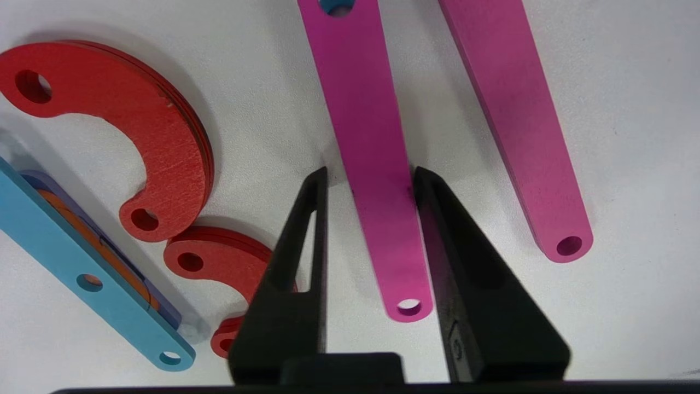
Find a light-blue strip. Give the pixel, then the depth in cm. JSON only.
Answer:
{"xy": [70, 256], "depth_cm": 12.9}

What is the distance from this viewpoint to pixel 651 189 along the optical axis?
0.126 metres

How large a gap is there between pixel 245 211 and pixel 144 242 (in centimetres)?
4.5

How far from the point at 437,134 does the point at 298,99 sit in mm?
47

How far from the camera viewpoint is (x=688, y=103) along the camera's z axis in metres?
0.110

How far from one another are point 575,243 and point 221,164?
0.134 m

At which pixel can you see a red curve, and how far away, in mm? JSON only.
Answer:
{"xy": [159, 126], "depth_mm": 108}

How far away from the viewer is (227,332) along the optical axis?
155mm

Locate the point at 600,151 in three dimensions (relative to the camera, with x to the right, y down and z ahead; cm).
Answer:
(8.6, -1.4, 11.9)

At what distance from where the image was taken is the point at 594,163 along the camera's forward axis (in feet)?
0.397

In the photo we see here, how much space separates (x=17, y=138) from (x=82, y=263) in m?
0.048

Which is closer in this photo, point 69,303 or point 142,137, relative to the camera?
point 142,137

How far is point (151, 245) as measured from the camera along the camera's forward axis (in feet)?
0.463

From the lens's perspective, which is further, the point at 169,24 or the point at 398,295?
the point at 398,295

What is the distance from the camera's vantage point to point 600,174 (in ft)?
0.404

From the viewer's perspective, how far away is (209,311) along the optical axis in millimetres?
160

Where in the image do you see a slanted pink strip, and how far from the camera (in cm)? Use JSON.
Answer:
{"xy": [371, 109], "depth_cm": 9.9}

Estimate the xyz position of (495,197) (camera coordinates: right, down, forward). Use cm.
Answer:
(5.4, 0.1, 12.8)

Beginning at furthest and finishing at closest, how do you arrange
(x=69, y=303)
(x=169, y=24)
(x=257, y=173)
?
(x=69, y=303), (x=257, y=173), (x=169, y=24)

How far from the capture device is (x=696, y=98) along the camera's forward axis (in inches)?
4.32
